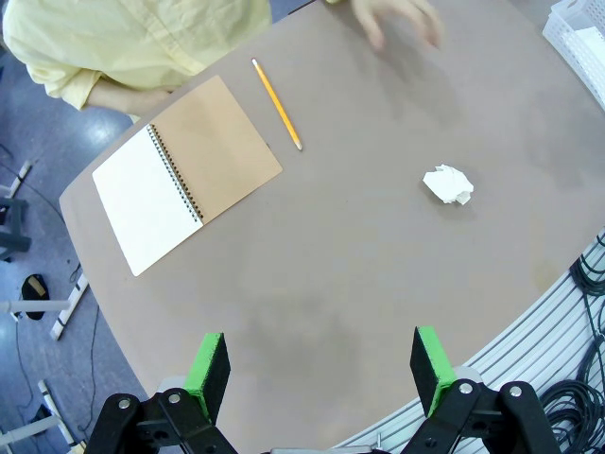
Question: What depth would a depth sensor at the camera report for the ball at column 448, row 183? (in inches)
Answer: around 16.1 inches

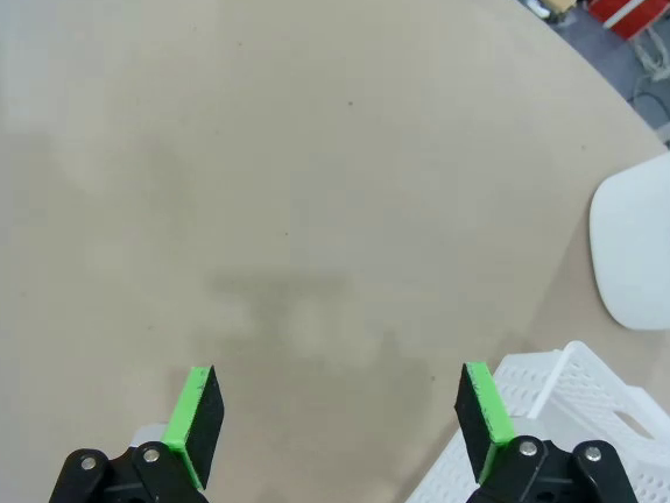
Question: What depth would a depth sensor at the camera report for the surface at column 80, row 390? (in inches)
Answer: around 8.6 inches

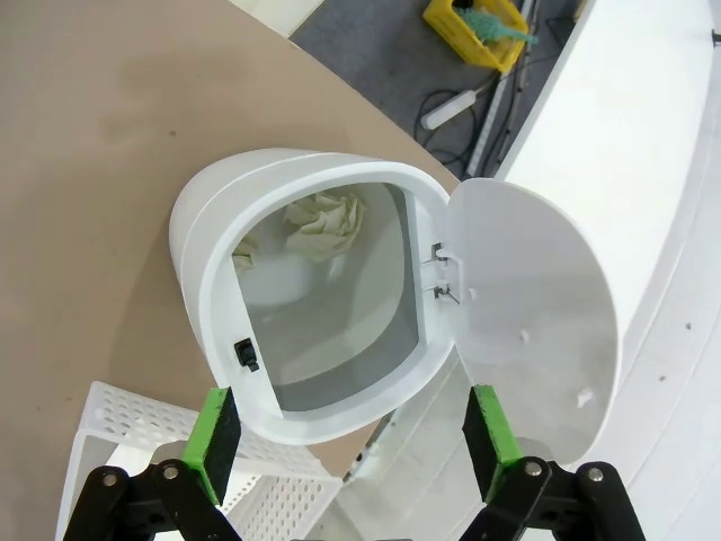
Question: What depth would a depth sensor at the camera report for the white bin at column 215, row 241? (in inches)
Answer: around 5.5 inches

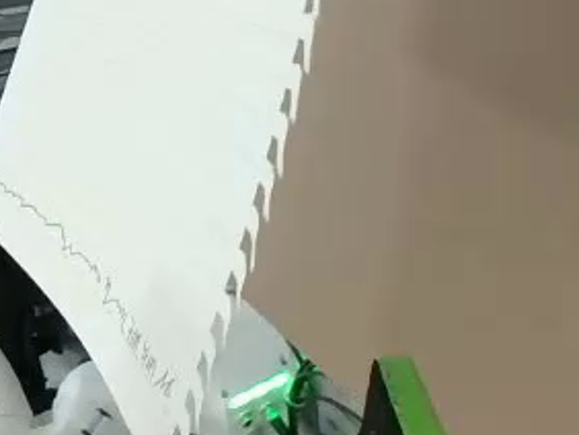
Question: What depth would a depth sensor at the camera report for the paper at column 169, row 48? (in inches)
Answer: around 7.1 inches

